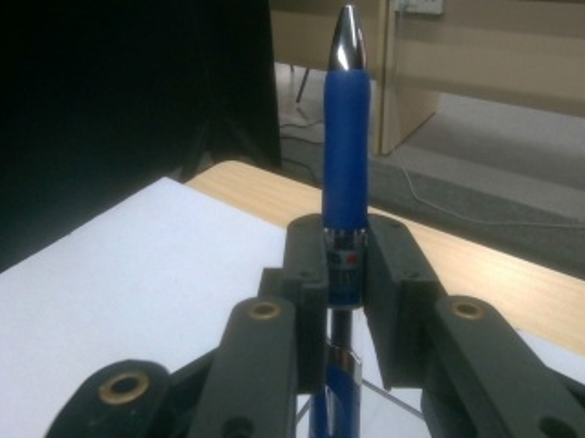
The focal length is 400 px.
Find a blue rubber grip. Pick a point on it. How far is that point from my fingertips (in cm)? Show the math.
Where the fingertips would meet: pixel (339, 242), depth ≈ 11.2 cm
Blue rubber grip: pixel (348, 88), depth ≈ 8.4 cm
Ahead = object depth - fingertip depth = 8.4 - 11.2 = -2.8 cm
Right of the fingertips ≈ 0.0 cm
Down from the fingertips ≈ -3.4 cm
Distance = √(ahead² + right² + down²) = √((-2.8)² + 0.0² + (-3.4)²) = 4.4 cm
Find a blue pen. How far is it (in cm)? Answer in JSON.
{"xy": [333, 418], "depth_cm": 8.8}
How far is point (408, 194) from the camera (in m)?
1.586
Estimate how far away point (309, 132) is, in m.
2.027
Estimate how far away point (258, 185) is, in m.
0.485
